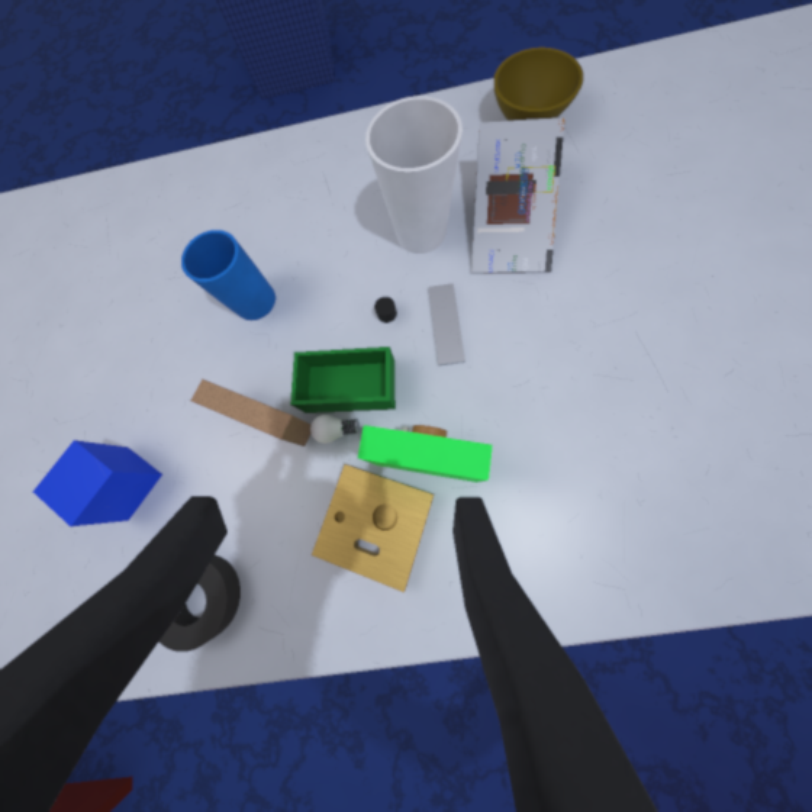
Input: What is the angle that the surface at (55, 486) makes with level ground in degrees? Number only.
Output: 0
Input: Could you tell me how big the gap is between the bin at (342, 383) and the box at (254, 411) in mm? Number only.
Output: 8
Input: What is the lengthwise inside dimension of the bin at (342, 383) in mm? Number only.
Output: 79
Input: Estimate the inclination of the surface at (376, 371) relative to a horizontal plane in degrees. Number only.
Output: 1
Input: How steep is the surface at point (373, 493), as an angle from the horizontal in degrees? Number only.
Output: 0
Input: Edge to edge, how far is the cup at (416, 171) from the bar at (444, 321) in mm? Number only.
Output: 42
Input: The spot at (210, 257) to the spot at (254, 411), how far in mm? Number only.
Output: 160
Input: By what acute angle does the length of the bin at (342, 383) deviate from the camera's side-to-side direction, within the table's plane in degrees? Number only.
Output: 1
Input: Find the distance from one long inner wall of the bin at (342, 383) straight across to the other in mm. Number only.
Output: 41
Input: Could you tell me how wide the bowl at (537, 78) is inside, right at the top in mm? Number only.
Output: 80
